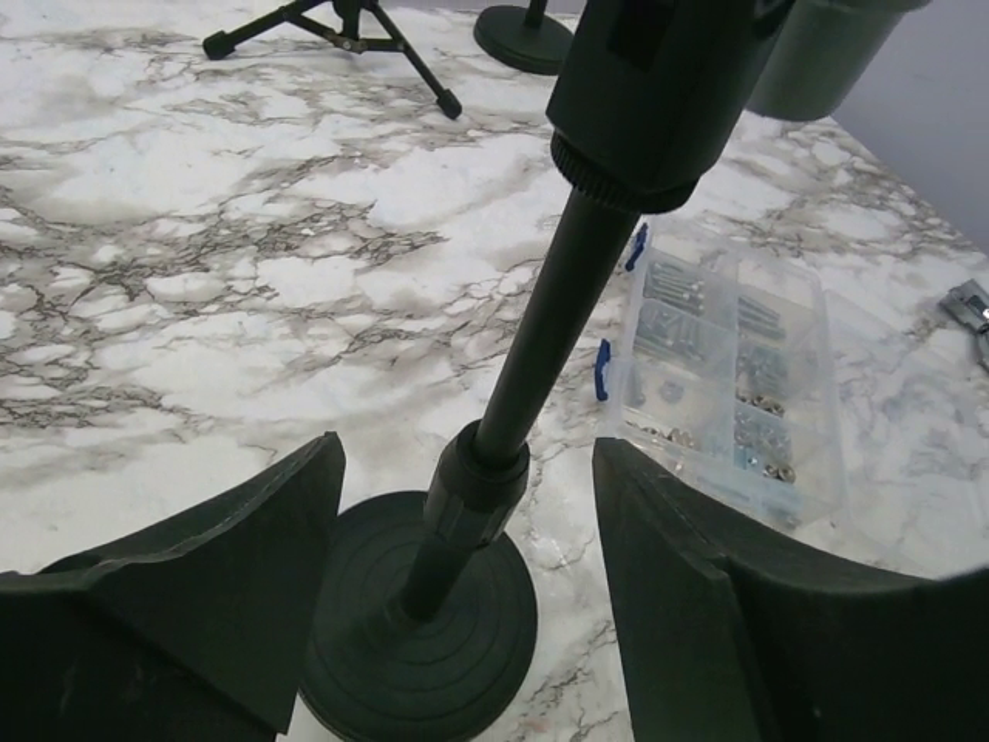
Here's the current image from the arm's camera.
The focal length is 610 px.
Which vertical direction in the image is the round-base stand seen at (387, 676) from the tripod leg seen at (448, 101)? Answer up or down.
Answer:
Down
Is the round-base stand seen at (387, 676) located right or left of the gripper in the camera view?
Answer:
Left
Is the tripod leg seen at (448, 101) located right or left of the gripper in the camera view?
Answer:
Left
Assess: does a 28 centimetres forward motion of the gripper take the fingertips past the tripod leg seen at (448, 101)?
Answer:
No
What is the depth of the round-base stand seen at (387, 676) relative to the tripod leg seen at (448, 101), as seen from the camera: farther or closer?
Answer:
Closer
